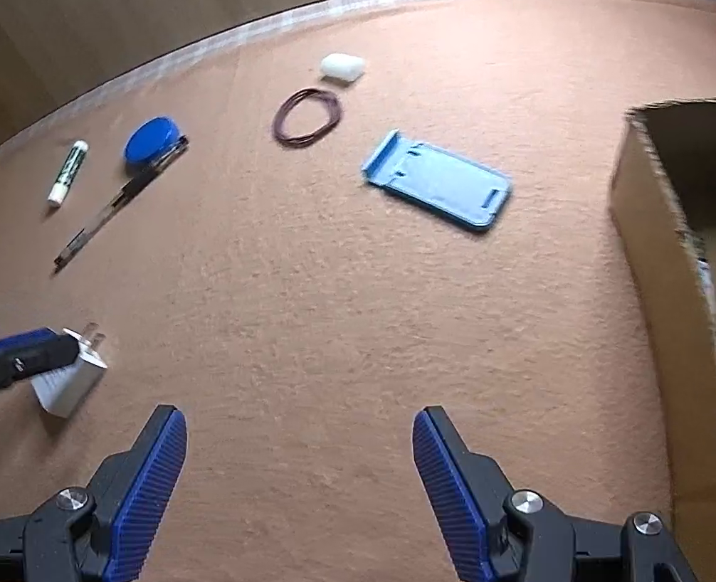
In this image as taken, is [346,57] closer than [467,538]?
No

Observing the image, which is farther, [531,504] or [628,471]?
[628,471]

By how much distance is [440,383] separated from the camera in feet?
0.62

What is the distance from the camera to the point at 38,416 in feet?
0.79

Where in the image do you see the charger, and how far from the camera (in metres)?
(72, 383), 0.224 metres

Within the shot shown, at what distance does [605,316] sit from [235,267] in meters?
0.20

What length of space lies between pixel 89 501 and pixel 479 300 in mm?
177

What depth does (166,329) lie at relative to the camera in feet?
0.79

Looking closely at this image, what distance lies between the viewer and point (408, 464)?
17.9 cm

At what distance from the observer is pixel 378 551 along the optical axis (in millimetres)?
164

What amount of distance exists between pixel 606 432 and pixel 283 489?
0.15 metres

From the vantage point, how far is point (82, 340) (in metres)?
0.25

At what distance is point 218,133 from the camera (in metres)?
0.30

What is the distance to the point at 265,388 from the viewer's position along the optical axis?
0.21m

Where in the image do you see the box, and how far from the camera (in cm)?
(673, 347), 14.3 cm

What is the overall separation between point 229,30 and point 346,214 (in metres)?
0.30

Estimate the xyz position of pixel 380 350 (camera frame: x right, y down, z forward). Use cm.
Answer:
(1.1, 2.8, 20.4)

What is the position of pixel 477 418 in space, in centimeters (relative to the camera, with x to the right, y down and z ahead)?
(5.2, 5.4, 17.9)

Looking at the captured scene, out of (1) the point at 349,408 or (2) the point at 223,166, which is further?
(2) the point at 223,166
